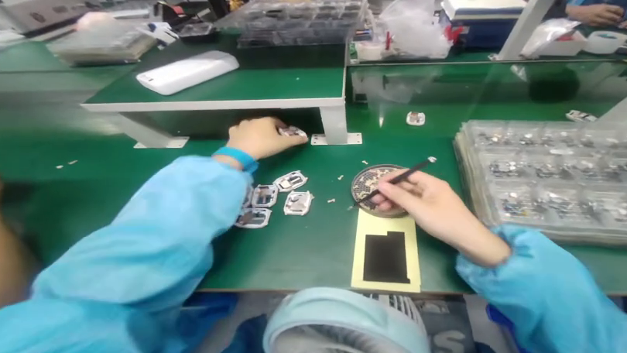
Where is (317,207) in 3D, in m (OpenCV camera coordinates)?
(0.010, 0.062, 0.391)

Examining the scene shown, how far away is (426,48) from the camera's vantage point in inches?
24.23

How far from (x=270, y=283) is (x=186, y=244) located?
126 mm

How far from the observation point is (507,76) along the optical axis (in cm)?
70.0

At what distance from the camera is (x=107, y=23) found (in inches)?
36.13

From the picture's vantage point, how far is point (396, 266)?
0.315 metres

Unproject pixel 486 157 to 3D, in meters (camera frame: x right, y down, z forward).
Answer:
(0.260, -0.036, 0.321)

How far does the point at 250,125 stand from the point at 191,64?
0.543ft

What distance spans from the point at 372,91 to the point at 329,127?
0.505 metres

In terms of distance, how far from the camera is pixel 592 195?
250 millimetres

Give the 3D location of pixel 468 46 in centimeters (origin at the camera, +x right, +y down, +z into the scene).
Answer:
(46.7, -52.3, 60.5)

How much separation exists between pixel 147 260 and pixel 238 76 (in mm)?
372

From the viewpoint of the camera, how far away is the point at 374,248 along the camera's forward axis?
0.336 m

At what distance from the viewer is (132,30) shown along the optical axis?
2.851 ft

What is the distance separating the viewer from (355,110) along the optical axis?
0.823 meters

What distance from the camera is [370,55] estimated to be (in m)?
0.651
